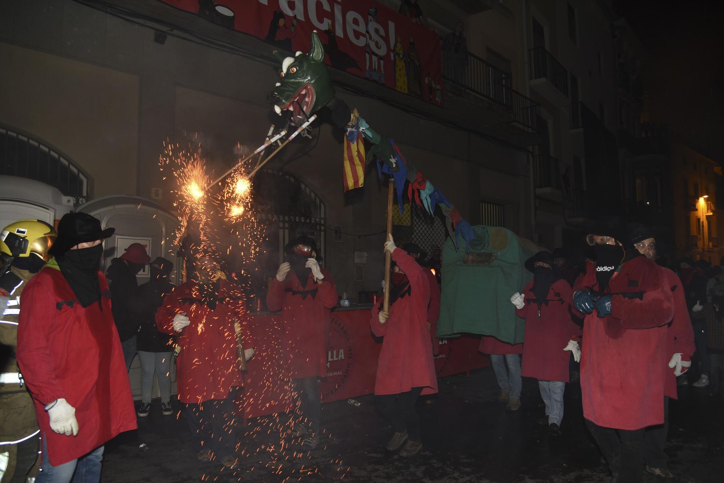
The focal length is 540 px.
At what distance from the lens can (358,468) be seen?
475cm

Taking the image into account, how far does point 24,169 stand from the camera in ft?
23.3

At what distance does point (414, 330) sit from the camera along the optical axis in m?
5.16

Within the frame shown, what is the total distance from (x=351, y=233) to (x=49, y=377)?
838cm

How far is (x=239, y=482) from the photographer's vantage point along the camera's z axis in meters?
4.40

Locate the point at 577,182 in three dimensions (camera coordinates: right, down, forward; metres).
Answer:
(8.66, -2.37, 21.64)

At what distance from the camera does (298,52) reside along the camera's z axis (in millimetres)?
4594

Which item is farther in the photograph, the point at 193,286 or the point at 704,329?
the point at 704,329

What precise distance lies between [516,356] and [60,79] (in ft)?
23.5

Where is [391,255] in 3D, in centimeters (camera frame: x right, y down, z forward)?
(29, 14, 517)

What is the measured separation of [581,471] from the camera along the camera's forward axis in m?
4.68

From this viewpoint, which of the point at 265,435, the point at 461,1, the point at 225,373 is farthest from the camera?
the point at 461,1

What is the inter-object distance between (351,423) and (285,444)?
3.38 feet

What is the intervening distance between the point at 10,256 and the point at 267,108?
663 cm

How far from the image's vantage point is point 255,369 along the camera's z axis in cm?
612

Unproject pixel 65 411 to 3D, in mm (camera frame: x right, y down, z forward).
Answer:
(-1619, 926, 2939)

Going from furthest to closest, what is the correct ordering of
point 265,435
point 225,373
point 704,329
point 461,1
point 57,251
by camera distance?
point 461,1 → point 704,329 → point 265,435 → point 225,373 → point 57,251

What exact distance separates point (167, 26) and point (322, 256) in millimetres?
4822

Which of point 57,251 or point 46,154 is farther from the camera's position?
point 46,154

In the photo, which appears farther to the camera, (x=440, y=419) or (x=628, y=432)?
(x=440, y=419)

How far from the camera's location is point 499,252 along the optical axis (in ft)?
22.0

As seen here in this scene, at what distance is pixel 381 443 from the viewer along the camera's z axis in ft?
17.9

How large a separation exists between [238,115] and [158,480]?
645cm
